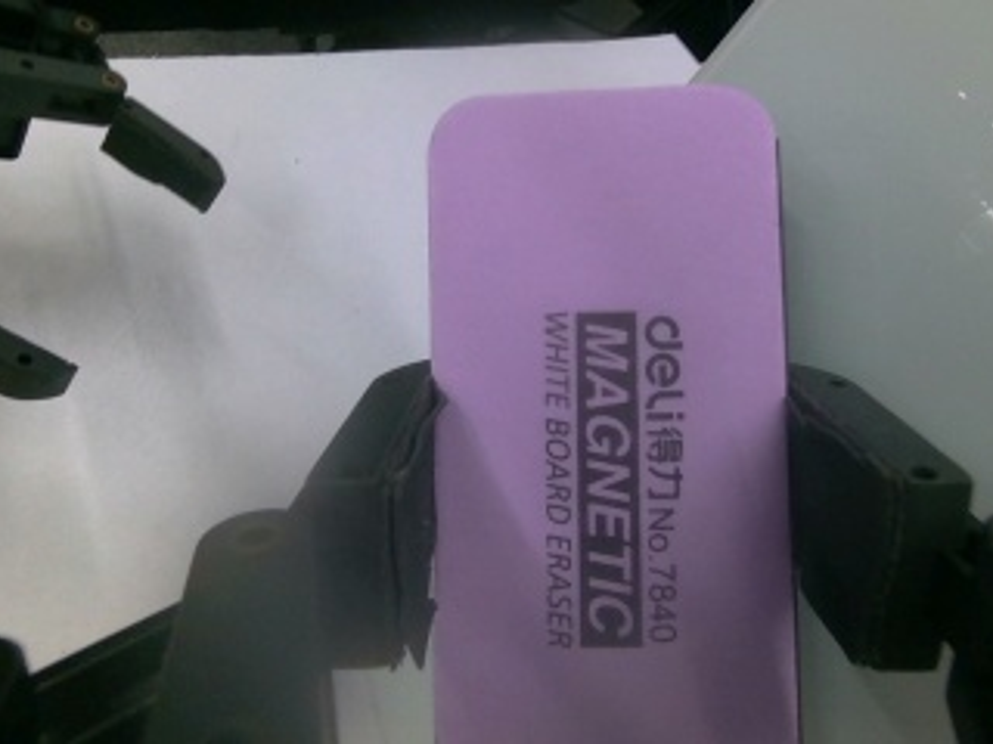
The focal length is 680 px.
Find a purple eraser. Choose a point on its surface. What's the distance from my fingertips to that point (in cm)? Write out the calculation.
Where the fingertips would meet: at (598, 410), depth ≈ 11.2 cm
Purple eraser: at (612, 643), depth ≈ 8.2 cm
Ahead = object depth - fingertip depth = 8.2 - 11.2 = -3.0 cm
Right of the fingertips ≈ -0.1 cm
Down from the fingertips ≈ 2.7 cm
Straight-line distance = √(ahead² + right² + down²) = √((-3.0)² + (-0.1)² + 2.7²) = 4.0 cm
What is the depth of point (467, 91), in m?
0.404
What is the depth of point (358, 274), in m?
0.315
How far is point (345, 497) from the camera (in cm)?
6.7
